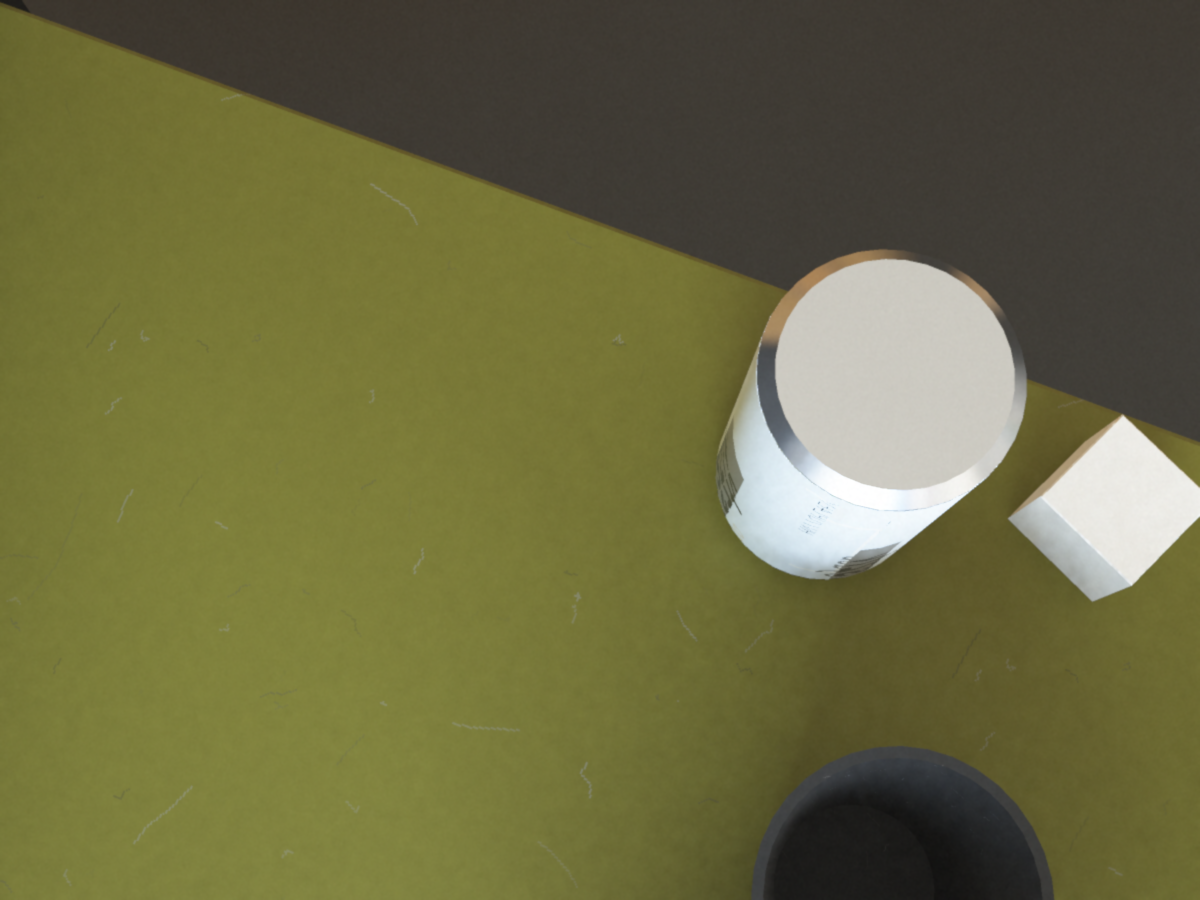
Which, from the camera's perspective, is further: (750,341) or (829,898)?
(750,341)

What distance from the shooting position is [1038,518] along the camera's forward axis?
18.64 inches

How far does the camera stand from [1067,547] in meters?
0.472

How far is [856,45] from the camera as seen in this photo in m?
1.315

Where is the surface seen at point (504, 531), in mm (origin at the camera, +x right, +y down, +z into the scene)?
(-30, 26, 491)

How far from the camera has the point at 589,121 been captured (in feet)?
4.251

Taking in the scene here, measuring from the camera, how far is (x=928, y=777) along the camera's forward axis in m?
0.418

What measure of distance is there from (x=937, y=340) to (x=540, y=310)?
16.4 centimetres

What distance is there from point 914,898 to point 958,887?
0.068 ft

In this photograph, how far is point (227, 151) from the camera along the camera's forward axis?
51.9cm

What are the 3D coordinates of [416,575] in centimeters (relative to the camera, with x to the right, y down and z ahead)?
(-5.7, 3.9, 48.8)

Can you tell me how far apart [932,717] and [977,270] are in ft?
2.783

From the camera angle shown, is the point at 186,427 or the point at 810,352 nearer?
the point at 810,352

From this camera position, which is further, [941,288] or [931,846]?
[931,846]

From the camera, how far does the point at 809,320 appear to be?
381 mm

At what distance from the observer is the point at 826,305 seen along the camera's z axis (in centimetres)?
38.1

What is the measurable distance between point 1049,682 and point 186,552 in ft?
0.887
